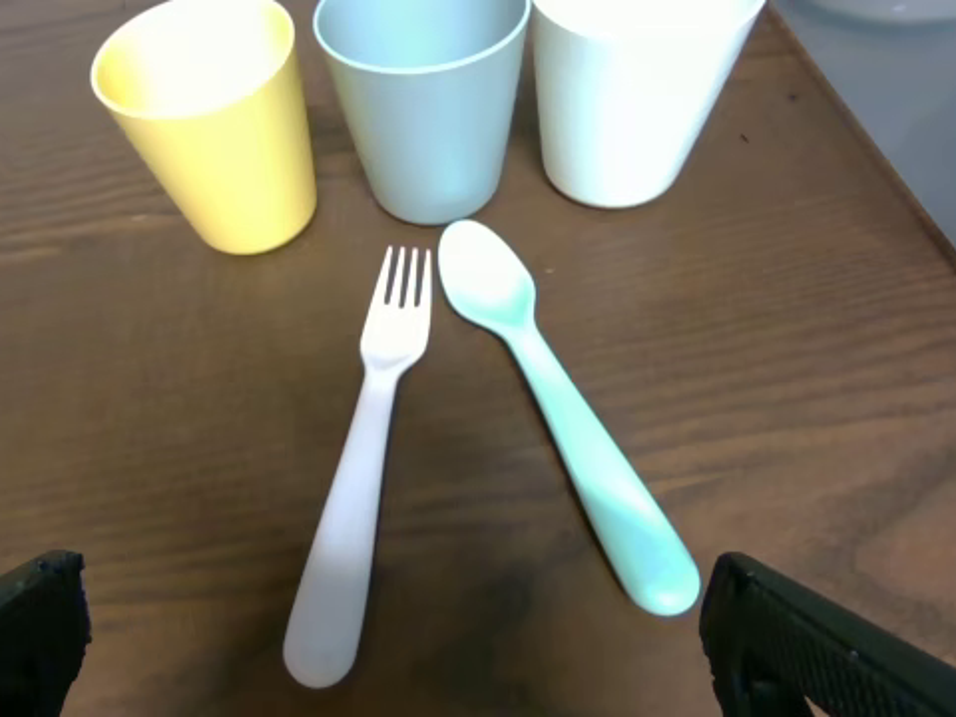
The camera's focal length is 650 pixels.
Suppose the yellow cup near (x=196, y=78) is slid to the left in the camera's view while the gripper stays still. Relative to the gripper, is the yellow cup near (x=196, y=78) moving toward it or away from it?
away from it
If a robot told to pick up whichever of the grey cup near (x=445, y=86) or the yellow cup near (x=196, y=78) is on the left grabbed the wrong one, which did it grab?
the grey cup
